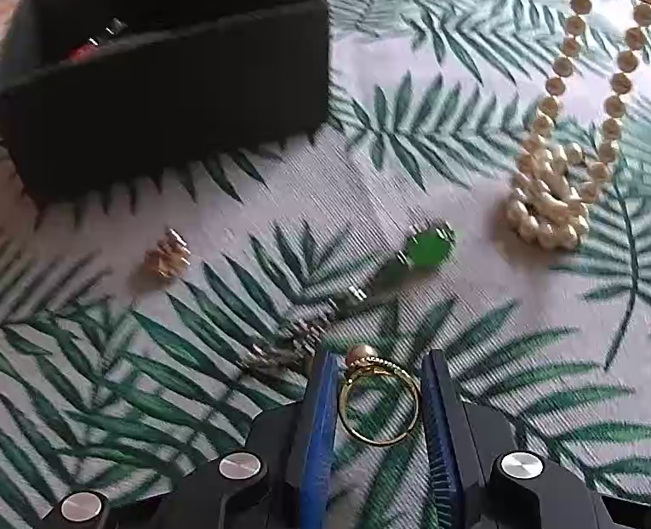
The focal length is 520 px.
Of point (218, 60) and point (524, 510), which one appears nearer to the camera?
point (524, 510)

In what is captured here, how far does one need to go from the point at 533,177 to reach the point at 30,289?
0.591 ft

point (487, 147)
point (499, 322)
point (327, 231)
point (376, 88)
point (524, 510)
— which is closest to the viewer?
point (524, 510)

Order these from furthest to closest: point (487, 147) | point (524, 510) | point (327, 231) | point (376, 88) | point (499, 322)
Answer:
point (376, 88) > point (487, 147) > point (327, 231) > point (499, 322) > point (524, 510)

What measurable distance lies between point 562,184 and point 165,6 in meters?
0.219

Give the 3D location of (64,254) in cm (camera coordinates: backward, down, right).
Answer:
(-17.3, -0.2, -9.5)

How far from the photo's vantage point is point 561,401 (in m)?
0.136

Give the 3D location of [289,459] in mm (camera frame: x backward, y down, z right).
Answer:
(-81, 32, -6)

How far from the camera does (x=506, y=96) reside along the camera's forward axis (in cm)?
22.9

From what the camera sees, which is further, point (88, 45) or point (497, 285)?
point (88, 45)

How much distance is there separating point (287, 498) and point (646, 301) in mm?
142

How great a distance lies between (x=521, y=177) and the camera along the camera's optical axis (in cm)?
17.2

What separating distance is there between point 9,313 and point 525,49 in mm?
280

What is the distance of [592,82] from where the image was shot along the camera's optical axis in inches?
9.48

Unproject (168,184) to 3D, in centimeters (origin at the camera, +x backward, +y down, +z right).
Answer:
(-19.4, -3.0, -6.1)

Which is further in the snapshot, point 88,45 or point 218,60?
point 88,45

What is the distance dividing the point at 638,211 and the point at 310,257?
13.1 centimetres

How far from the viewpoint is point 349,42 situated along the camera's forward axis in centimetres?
26.1

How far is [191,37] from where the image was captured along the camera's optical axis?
0.523ft

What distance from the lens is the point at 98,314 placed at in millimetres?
158

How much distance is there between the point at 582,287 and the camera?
0.160 m

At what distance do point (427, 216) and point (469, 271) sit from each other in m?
0.027

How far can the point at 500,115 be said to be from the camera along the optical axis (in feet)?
0.714
